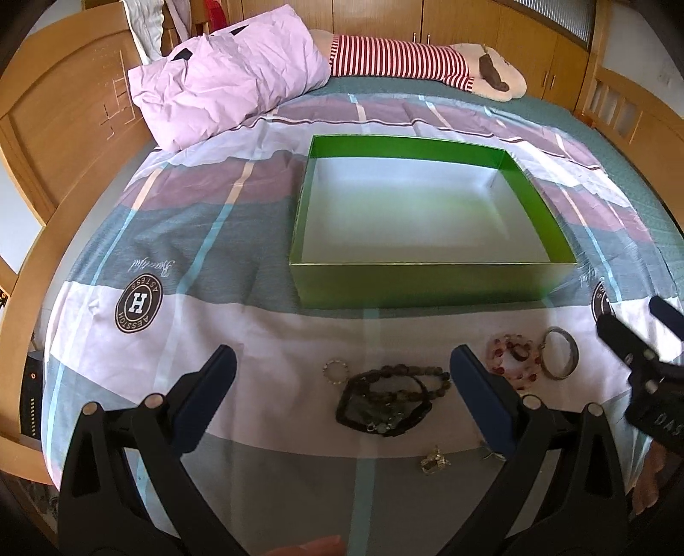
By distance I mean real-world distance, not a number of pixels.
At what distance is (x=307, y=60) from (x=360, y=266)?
0.686 meters

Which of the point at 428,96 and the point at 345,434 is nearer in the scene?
the point at 345,434

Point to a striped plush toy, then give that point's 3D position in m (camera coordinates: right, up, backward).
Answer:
(419, 64), at (0.280, 0.747, -0.699)

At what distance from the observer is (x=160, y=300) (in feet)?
0.824

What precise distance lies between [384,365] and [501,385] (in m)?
0.147

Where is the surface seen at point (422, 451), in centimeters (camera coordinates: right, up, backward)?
(6.5, -14.5, -16.9)

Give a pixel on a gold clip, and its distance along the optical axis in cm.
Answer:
(434,460), 15.7 cm

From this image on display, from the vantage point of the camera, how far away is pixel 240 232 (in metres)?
0.307

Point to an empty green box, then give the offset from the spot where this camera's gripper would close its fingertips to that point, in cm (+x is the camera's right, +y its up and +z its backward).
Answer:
(428, 291), offset (7.5, 1.8, -8.8)

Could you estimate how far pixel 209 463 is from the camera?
0.158 m

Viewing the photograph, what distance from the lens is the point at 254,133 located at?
0.462 m

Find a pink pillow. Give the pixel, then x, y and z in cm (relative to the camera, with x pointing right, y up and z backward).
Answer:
[227, 81], at (-25.6, 42.5, -43.2)

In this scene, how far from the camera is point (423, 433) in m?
0.178

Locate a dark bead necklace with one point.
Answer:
(387, 404)

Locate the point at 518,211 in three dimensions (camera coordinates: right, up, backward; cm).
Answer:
(23.4, 7.9, -28.4)

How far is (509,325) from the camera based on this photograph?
22.6 centimetres

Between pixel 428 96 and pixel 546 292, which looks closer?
pixel 546 292

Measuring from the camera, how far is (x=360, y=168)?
13.44 inches

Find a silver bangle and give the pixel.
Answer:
[560,353]

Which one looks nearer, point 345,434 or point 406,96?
point 345,434

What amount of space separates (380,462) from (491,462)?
10.0 cm

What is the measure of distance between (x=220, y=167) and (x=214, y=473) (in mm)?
441

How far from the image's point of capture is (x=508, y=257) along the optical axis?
10.89 inches
